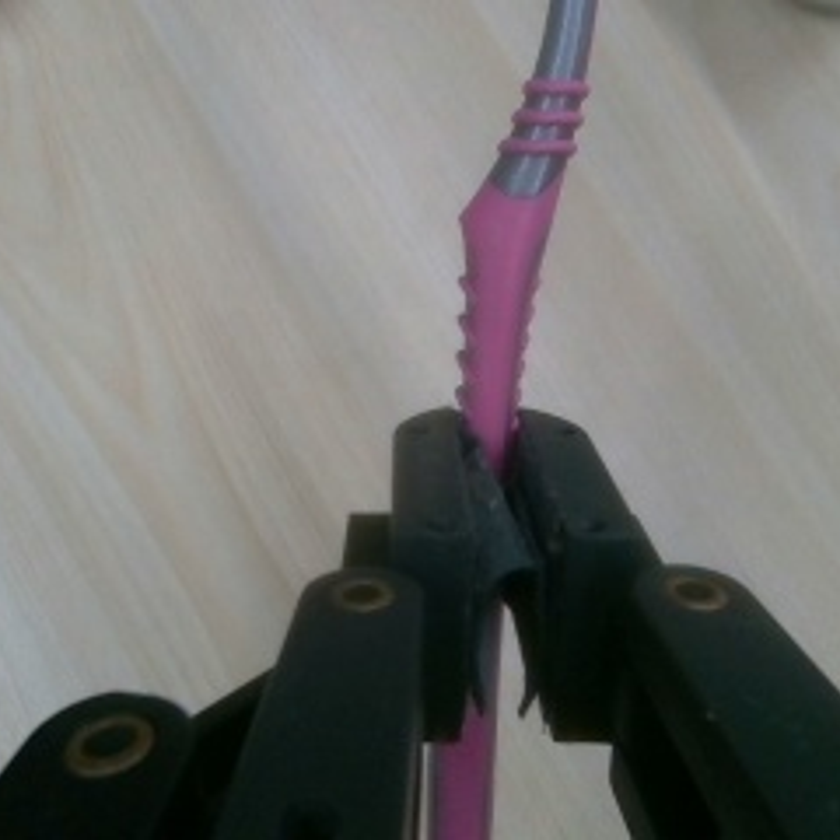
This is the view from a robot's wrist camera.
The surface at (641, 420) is zero inches above the table.
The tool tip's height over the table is three inches.
